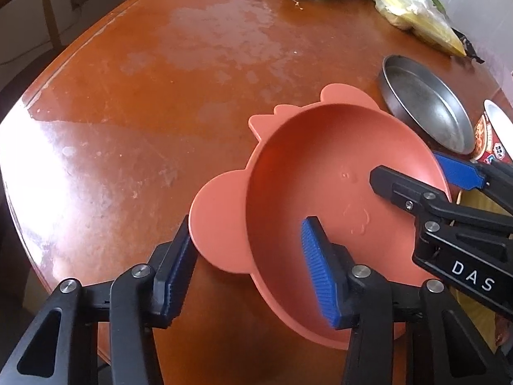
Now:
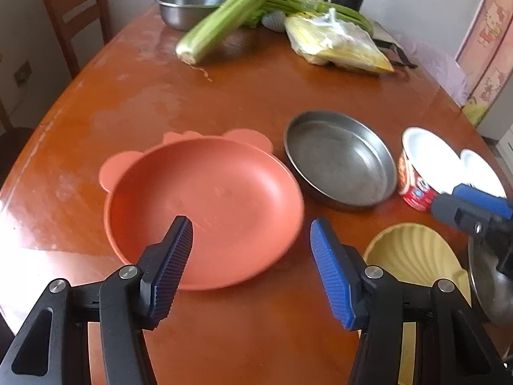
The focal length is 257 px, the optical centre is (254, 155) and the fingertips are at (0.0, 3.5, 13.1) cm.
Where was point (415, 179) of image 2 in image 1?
[492, 145]
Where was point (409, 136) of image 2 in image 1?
[488, 104]
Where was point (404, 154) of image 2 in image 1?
[484, 119]
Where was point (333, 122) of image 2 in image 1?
[418, 76]
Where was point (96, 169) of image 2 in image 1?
[174, 51]
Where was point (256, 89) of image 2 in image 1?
[345, 28]
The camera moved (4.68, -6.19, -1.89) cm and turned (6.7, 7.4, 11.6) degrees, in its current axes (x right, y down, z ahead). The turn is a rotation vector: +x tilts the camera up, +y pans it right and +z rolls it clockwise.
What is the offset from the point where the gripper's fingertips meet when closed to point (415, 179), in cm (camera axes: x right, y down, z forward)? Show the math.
In image 1: (492, 145)
Lens distortion: too large to triangulate
Estimated depth ≈ 23.4 cm
Right of the camera ≈ 17.1 cm
Down from the camera ≈ 2.6 cm
Offset = (right, down, depth) - fingertips = (17.1, 2.6, 23.4) - (0.0, 3.5, 13.1) = (17.1, -0.9, 10.3) cm
Is that point where the fingertips would close? no
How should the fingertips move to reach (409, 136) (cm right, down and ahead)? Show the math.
In image 1: (488, 104)
Lens distortion: too large to triangulate
Estimated depth ≈ 25.9 cm
Right of the camera ≈ 18.0 cm
Down from the camera ≈ -2.2 cm
Offset = (right, down, depth) - fingertips = (18.0, -2.2, 25.9) - (0.0, 3.5, 13.1) = (18.0, -5.7, 12.8) cm
Is that point where the fingertips would close? no
